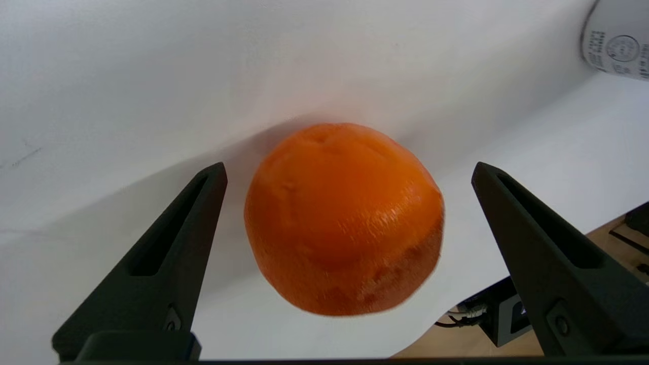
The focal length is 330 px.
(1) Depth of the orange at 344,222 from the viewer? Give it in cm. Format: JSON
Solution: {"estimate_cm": 9.7}
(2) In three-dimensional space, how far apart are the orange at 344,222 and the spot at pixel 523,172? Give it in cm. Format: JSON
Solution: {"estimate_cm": 17.6}
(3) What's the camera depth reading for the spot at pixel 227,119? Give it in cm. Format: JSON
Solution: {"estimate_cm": 13.8}
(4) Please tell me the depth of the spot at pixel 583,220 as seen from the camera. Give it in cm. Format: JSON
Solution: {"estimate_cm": 27.5}
